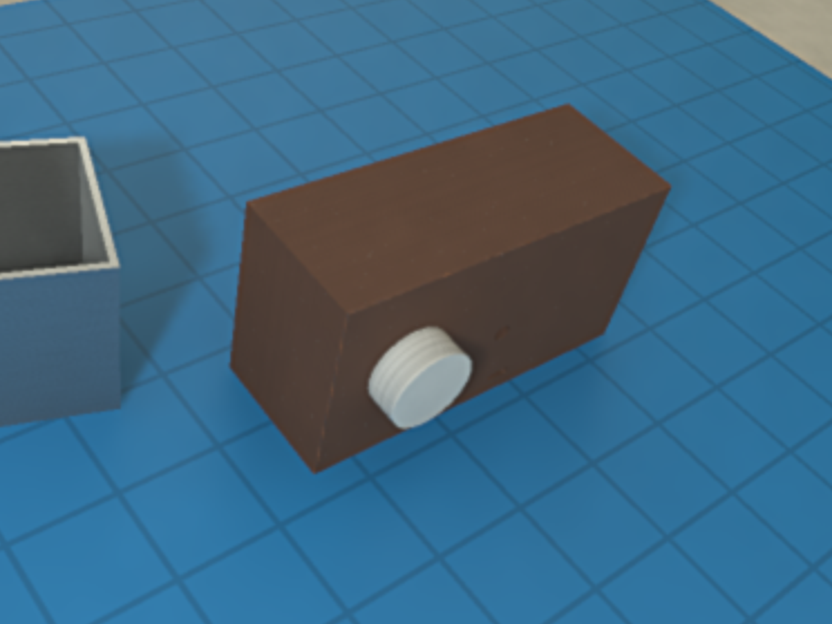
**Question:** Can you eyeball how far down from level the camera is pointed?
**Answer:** 43 degrees

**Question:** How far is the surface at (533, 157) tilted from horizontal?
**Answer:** 0 degrees

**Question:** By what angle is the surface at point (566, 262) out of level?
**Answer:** 90 degrees

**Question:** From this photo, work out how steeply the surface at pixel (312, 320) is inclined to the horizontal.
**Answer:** 90 degrees

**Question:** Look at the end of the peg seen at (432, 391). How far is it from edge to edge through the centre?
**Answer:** 3.9 cm

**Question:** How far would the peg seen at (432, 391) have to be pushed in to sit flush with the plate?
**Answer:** 1.6 cm

